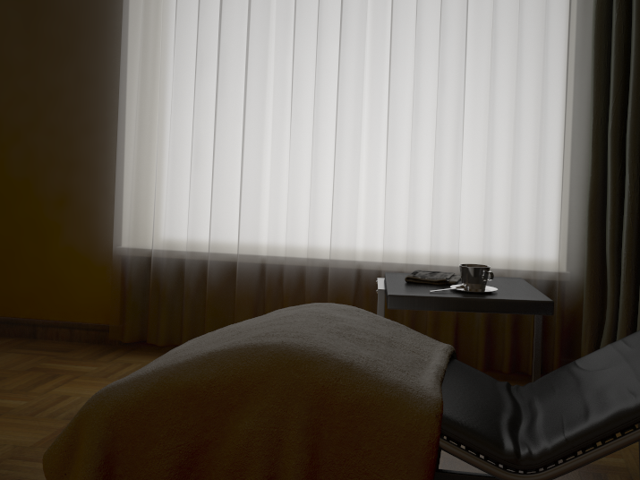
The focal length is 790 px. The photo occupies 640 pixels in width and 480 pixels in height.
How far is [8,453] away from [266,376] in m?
1.18

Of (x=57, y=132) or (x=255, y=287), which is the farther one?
(x=57, y=132)

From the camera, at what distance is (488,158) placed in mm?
3344

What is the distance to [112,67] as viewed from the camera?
3.80 m

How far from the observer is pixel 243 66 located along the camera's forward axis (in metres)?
3.59

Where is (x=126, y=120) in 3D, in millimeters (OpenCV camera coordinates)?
(-907, -562, 3719)

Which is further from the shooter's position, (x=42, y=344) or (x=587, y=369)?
(x=42, y=344)

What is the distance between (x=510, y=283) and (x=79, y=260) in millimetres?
2192

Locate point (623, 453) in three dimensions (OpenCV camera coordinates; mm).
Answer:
(986, 692, 2587)

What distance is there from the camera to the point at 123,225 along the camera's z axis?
3.77 m

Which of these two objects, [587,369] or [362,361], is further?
[587,369]

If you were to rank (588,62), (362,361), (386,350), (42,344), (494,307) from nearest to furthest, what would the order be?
(362,361) < (386,350) < (494,307) < (588,62) < (42,344)

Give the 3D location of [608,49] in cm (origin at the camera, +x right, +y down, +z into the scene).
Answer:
(117, -77, 312)

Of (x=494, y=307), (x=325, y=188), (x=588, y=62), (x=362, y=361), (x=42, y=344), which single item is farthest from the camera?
(x=42, y=344)

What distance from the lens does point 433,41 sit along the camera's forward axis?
3.40 metres

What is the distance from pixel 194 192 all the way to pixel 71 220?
70 centimetres

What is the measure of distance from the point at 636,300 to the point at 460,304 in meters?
1.04

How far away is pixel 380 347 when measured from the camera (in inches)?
74.5

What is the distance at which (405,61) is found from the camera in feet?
11.2

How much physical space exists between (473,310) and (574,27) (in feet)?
5.01

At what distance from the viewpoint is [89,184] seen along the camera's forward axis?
3.87m

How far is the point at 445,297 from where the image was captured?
2.38m

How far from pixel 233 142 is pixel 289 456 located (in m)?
2.16
